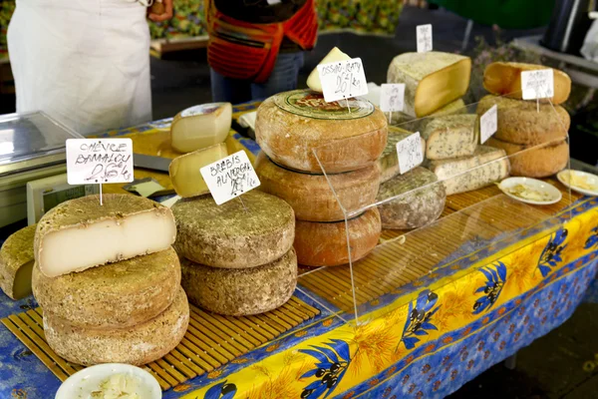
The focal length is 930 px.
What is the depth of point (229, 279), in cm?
160.0
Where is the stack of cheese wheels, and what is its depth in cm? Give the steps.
Location: (323, 172)
Opposite edges: (303, 90), (345, 263)
Size in the image = √((345 − 303)² + (263 − 90)²) = 178 px
Actual size ≈ 33.0 cm
Depth = focal length × actual size ÷ size in the image = 930 × 33.0 ÷ 178 = 172.4 cm
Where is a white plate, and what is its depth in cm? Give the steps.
Location: (533, 186)
Opposite edges: (498, 185), (562, 197)
Size in the image = √((562 − 498)² + (197 − 185)²) = 65 px
Actual size ≈ 15.4 cm
Depth = focal length × actual size ÷ size in the image = 930 × 15.4 ÷ 65 = 220.3 cm
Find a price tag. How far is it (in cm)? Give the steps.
Location: (99, 161)
Opposite edges: (67, 162), (132, 160)
Size in the image = √((132 − 67)² + (162 − 160)²) = 65 px
Actual size ≈ 10.6 cm
Depth = focal length × actual size ÷ size in the image = 930 × 10.6 ÷ 65 = 151.7 cm
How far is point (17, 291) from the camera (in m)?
1.635
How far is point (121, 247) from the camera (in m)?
1.472
